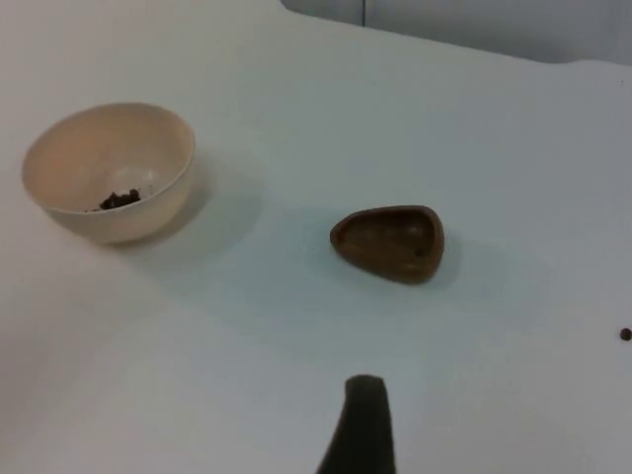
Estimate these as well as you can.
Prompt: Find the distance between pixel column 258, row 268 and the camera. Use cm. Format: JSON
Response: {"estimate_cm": 51}

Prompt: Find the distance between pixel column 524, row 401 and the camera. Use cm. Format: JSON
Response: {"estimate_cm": 42}

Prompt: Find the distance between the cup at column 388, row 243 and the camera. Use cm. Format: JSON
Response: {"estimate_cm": 51}

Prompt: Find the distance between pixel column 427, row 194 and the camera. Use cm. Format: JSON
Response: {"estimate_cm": 56}

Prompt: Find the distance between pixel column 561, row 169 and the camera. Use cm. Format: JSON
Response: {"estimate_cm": 57}

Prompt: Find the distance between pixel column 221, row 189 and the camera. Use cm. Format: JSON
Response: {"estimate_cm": 57}

